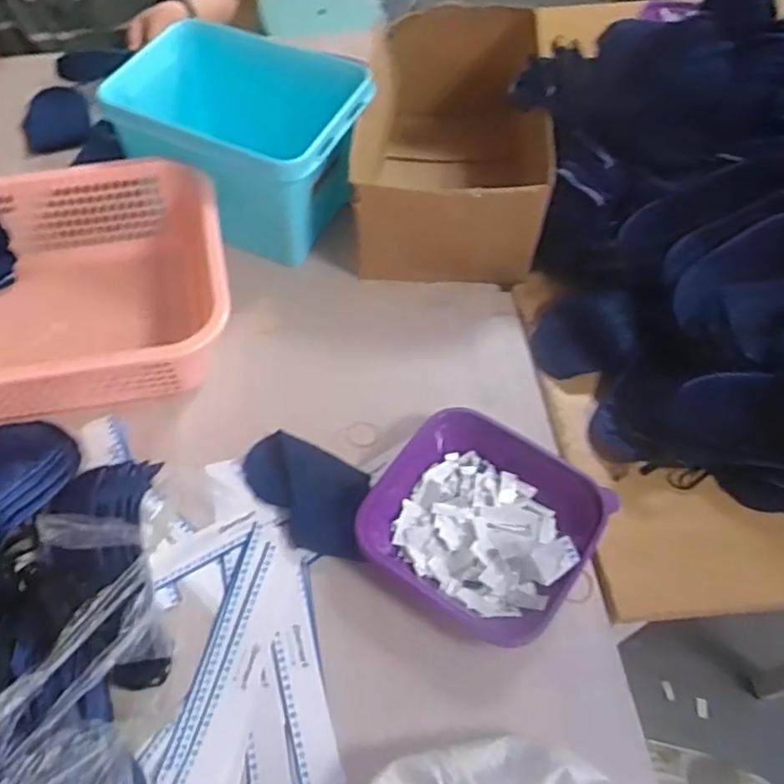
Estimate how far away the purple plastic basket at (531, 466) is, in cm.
59.7
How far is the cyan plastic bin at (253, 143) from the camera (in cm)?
81.0
